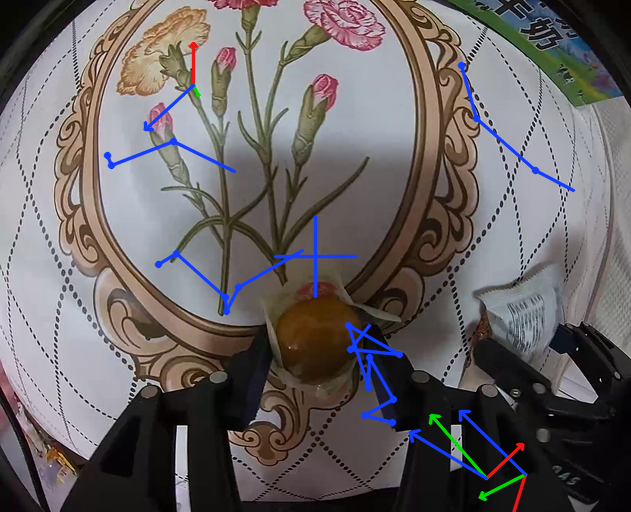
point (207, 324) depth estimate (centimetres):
10.3
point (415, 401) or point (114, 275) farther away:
point (114, 275)
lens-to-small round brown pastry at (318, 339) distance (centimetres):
9.1
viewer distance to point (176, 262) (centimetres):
9.4
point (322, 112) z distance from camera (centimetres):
9.0
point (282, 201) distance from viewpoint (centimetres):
9.7
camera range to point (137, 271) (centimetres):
9.1
